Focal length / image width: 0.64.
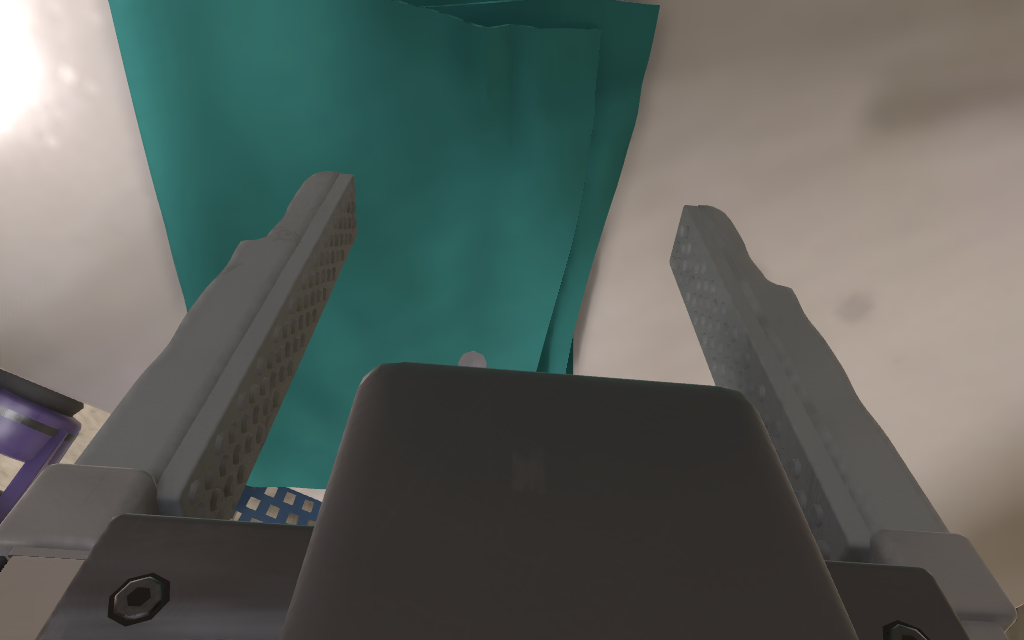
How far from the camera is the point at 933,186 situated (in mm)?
227

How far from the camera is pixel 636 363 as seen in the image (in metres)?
0.272

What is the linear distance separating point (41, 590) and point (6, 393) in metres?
0.740

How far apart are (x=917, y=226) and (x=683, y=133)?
0.093 meters

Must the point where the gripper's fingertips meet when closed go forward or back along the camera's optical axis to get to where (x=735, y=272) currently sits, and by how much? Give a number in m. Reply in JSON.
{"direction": "back", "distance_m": 0.032}

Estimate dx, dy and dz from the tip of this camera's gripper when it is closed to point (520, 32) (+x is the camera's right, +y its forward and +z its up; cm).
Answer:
(0.1, 2.7, 5.9)

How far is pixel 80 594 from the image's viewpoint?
0.056 meters

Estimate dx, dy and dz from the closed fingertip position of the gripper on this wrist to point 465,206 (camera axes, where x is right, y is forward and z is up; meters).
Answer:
(-0.018, 0.063, 0.014)

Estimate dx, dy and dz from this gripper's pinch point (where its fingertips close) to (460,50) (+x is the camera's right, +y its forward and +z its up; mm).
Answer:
(-17, 31, 55)

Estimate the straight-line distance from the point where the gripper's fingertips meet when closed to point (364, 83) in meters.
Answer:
0.080

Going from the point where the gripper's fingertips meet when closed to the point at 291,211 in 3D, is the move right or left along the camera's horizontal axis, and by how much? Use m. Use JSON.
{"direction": "left", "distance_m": 0.049}

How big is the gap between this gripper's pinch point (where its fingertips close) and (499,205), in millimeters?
64

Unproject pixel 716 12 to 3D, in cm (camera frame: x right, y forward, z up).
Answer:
(6.2, 19.9, 9.2)

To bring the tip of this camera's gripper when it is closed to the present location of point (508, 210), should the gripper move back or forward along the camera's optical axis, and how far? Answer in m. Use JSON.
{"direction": "forward", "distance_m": 0.063}

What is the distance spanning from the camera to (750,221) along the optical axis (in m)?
0.236

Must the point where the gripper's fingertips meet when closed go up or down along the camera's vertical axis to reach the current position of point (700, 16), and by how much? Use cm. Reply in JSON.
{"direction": "up", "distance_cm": 6.6}

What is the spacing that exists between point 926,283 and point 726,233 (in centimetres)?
14.5

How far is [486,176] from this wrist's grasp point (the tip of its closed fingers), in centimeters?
6.2

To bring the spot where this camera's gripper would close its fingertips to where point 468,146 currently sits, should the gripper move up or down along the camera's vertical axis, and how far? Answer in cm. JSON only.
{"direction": "up", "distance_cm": 3.2}

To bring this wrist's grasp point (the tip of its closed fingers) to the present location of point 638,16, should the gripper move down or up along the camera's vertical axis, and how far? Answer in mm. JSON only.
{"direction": "up", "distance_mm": 64}
